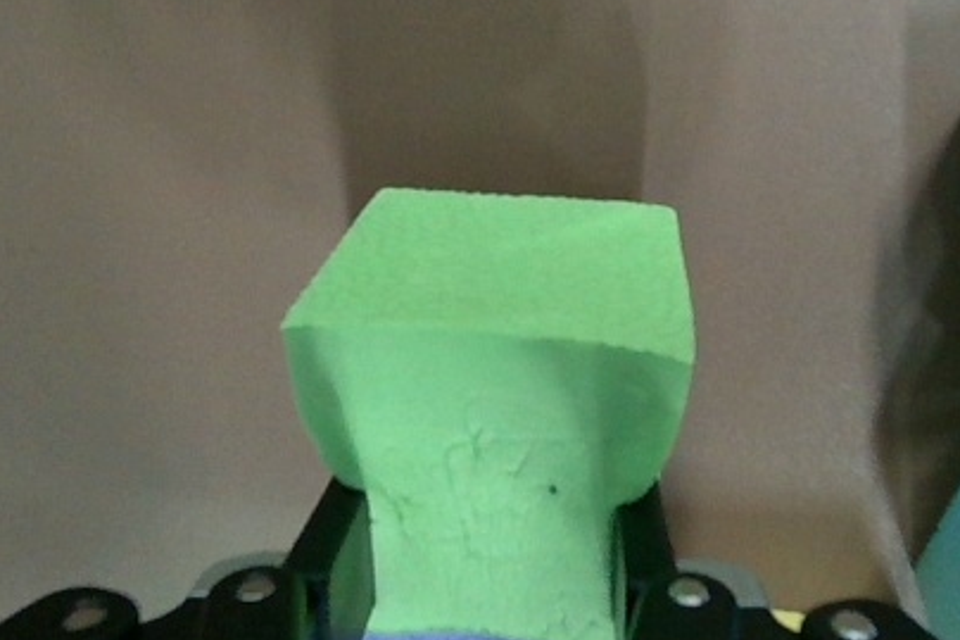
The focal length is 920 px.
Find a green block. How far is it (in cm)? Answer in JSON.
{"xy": [490, 346], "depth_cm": 13.3}
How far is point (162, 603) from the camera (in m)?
0.278
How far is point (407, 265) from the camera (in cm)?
15.2
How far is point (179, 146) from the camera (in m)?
0.223
